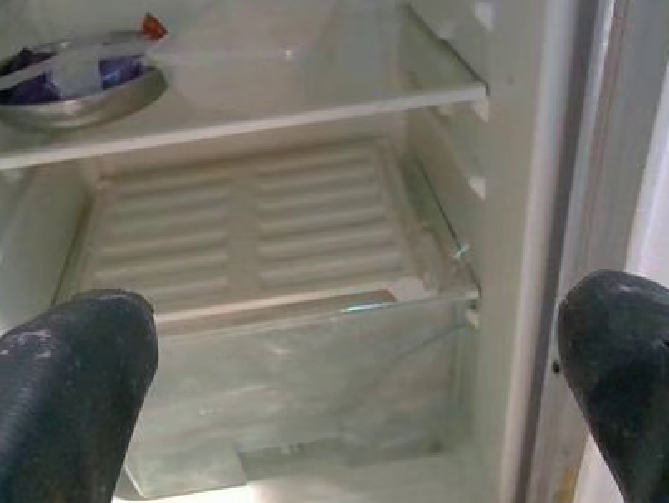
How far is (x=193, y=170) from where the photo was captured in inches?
28.25

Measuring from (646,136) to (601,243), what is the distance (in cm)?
7.2

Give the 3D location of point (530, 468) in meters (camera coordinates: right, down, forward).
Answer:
(0.157, 0.175, 0.534)

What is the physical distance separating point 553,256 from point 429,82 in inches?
6.16

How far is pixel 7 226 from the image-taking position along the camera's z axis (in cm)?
53.9

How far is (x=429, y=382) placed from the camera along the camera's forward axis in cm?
61.1

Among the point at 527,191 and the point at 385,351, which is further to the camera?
the point at 385,351

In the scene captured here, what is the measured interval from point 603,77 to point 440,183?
274 mm

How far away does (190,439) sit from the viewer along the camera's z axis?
0.639 m

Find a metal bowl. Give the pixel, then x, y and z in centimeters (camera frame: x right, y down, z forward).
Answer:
(70, 83), at (-18.9, -11.9, 48.1)

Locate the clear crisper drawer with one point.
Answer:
[284,382]

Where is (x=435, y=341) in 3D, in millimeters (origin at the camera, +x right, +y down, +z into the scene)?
(87, 78, 578)

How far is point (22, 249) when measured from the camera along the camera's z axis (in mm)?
557

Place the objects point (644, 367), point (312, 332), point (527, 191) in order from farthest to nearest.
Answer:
point (312, 332) > point (527, 191) > point (644, 367)

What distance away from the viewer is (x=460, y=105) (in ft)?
1.692

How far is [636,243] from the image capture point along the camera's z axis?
0.347 meters

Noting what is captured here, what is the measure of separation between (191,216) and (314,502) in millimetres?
301

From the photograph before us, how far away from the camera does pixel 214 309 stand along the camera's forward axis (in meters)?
0.539

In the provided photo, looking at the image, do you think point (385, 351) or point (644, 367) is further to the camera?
point (385, 351)
